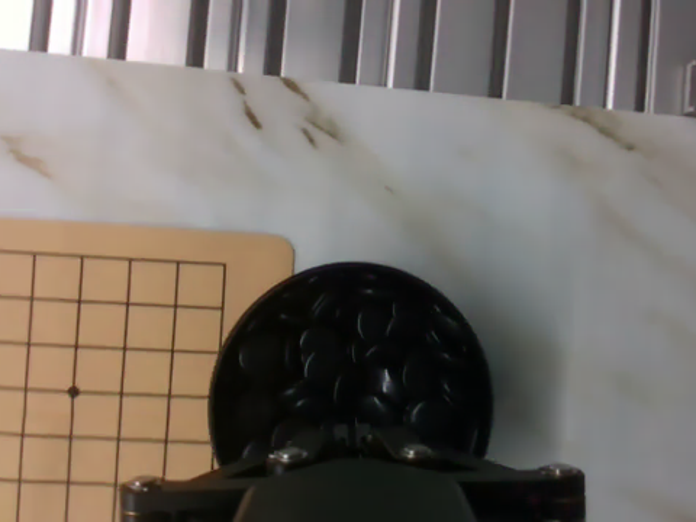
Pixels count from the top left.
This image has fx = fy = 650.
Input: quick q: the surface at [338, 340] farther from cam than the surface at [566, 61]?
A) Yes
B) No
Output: B) No
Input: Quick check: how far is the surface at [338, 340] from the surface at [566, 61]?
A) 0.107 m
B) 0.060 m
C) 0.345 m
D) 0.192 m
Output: D) 0.192 m
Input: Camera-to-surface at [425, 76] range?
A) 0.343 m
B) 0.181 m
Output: A) 0.343 m
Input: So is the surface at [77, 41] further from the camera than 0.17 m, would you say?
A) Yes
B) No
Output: A) Yes
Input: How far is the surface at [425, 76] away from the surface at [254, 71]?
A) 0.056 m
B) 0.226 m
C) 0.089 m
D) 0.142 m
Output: C) 0.089 m
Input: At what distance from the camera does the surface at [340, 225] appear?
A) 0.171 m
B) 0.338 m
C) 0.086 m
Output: B) 0.338 m
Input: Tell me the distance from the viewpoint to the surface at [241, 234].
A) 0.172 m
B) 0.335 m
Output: B) 0.335 m
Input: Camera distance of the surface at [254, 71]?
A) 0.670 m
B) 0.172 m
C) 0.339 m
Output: C) 0.339 m
